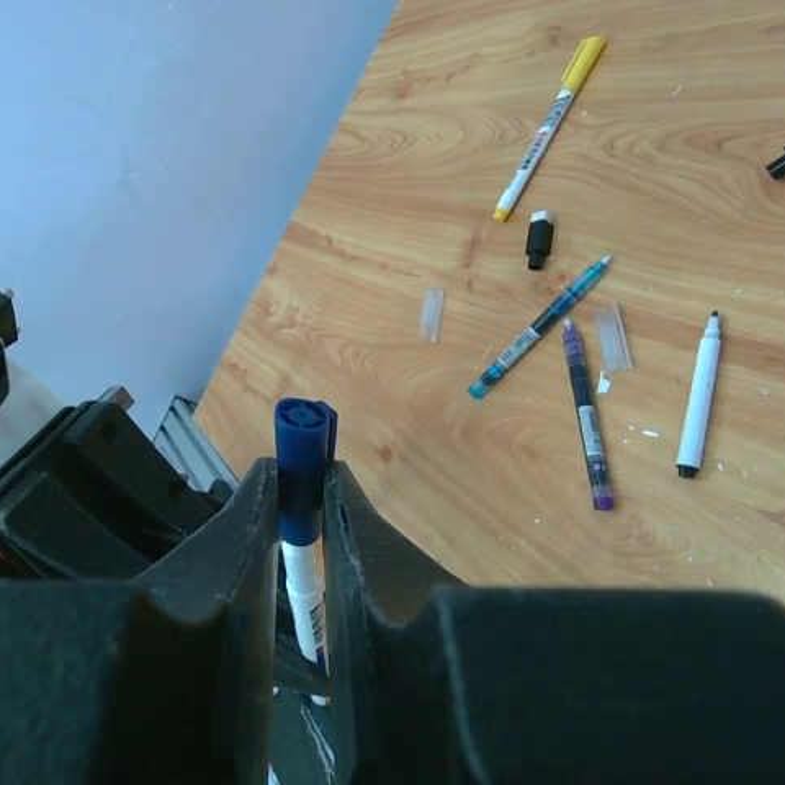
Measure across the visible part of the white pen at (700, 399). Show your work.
Real size ≈ 8.5 cm
Edge pixels: (686, 476), (716, 312)
Size in the image = √((716 − 686)² + (476 − 312)²) = 167 px
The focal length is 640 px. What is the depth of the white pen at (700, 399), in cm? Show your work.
Depth = focal length × real size / size in the image = 640 × 8.5 / 167 = 32.6 cm
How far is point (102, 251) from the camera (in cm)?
73.9
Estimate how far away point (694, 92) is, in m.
0.377
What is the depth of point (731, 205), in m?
0.335
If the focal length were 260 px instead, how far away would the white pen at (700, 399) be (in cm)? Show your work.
Depth = focal length × real size / size in the image = 260 × 8.5 / 167 = 13.2 cm
